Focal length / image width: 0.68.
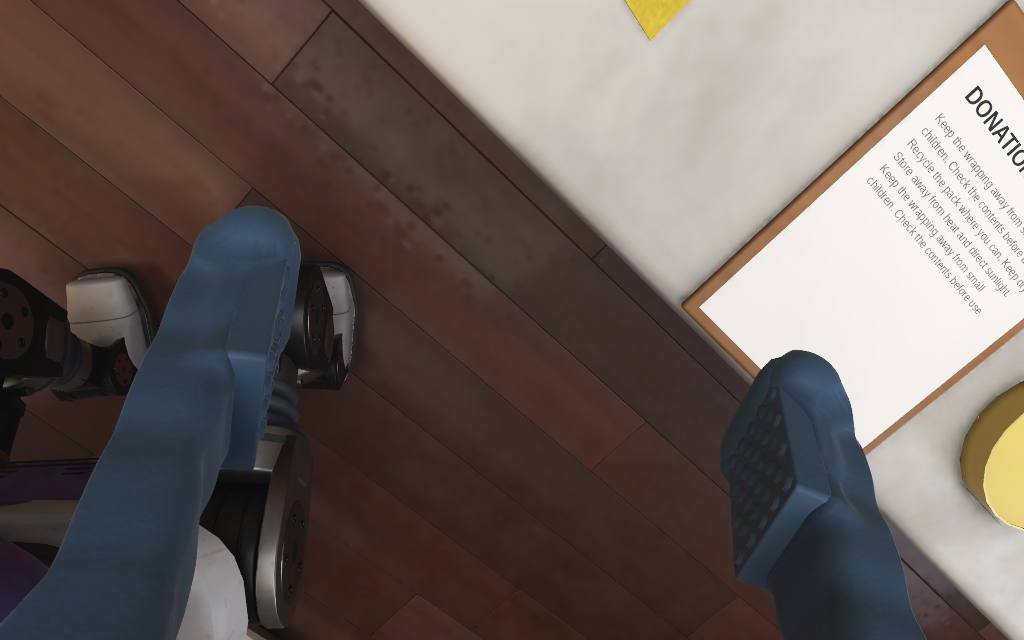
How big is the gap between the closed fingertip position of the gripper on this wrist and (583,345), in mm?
1079

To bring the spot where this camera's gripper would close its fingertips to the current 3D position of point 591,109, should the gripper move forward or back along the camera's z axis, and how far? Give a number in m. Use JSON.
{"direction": "forward", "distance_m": 0.220}

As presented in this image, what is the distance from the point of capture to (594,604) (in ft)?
4.616

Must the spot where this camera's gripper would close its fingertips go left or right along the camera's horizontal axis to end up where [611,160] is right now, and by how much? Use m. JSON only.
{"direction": "right", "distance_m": 0.049}

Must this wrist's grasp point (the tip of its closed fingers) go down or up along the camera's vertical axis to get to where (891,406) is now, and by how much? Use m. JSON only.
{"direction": "down", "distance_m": 0.047}

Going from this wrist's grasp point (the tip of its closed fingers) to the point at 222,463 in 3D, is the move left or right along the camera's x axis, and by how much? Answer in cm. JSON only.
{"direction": "left", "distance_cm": 4.5}

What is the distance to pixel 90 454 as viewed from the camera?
1.226 m

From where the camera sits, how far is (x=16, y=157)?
1.047m

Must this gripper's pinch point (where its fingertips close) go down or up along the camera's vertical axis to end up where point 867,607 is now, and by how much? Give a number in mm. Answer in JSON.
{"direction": "down", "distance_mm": 31}

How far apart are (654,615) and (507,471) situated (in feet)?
1.514

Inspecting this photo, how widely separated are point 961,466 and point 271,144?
3.170 ft

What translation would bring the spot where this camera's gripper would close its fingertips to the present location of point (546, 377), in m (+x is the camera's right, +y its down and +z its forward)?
(0.058, 0.096, 1.089)

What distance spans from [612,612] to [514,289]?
2.358ft

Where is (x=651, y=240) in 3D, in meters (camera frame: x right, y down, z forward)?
(0.076, -0.043, 0.381)

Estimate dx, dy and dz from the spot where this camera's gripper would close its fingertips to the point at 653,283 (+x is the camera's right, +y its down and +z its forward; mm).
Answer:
(77, -26, 261)

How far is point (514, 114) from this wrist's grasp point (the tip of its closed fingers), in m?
0.244

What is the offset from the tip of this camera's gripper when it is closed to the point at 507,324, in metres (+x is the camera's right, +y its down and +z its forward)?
(-0.010, 0.003, 1.050)

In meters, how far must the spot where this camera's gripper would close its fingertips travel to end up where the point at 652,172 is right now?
0.257

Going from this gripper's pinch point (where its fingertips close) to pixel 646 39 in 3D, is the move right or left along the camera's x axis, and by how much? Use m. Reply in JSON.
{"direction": "right", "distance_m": 0.064}

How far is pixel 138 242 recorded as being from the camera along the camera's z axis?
110.2 cm
